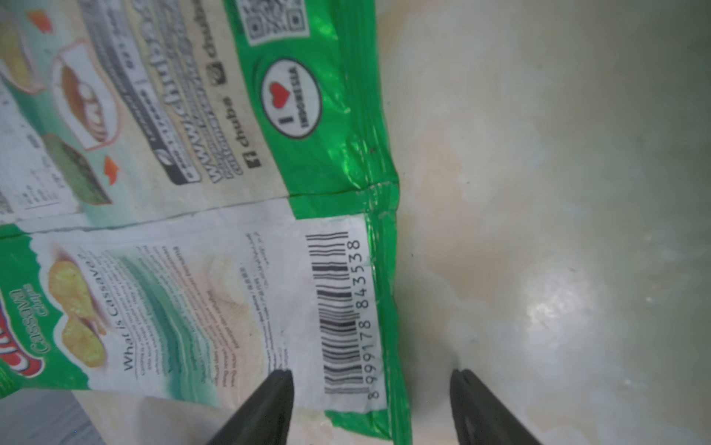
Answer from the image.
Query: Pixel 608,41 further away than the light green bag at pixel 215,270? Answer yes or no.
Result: no
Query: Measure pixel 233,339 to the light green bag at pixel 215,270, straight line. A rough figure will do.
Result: 0.03 meters
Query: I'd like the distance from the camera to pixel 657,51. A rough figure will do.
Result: 0.06 meters
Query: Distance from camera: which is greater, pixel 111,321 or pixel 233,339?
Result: pixel 111,321
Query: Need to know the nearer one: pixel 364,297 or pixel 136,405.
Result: pixel 364,297
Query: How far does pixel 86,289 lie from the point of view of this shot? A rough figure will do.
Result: 0.14 meters
